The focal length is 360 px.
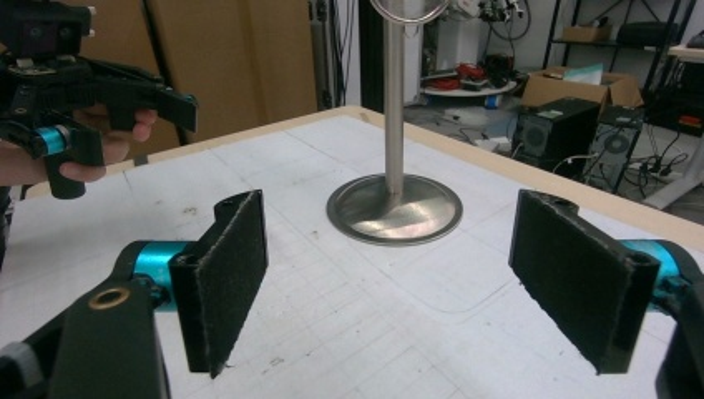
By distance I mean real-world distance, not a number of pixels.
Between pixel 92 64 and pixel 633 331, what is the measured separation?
36.2cm

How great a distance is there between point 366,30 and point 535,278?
1.523 meters

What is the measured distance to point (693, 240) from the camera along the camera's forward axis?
33.1cm

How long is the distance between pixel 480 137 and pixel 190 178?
2179 millimetres

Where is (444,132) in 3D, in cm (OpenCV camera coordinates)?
(63.2, -45.6, 247.2)

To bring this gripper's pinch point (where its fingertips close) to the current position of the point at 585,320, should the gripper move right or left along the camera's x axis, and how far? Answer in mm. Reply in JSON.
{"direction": "right", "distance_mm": 40}

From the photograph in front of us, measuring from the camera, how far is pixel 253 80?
6.118ft

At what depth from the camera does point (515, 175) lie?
47.6cm

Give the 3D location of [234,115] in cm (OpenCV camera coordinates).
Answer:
(-60.9, -43.4, 187.9)

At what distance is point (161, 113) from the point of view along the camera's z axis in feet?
0.951

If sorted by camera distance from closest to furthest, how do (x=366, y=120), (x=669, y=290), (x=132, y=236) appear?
(x=669, y=290) < (x=132, y=236) < (x=366, y=120)

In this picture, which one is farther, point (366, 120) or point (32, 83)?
point (366, 120)

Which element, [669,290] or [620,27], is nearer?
[669,290]

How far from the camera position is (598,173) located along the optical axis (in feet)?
5.195

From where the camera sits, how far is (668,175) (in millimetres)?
1759

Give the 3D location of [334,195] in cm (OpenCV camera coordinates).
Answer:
(-2.0, -0.4, 42.3)

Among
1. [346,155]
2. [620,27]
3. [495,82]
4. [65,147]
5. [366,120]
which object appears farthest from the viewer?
[495,82]

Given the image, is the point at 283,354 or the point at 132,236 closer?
the point at 283,354

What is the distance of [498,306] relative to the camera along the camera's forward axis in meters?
0.272

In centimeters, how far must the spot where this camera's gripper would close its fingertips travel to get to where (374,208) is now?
27.3

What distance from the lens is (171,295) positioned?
2.78 inches

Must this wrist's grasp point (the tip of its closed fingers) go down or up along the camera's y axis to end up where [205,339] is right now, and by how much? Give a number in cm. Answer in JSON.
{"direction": "down", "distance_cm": 2.1}

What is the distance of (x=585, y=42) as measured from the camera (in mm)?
2640

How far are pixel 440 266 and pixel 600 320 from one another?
24.7 centimetres

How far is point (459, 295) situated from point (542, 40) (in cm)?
354.9

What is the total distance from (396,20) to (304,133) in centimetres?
36.2

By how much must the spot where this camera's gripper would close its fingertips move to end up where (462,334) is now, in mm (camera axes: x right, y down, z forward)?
(68, 89, 139)
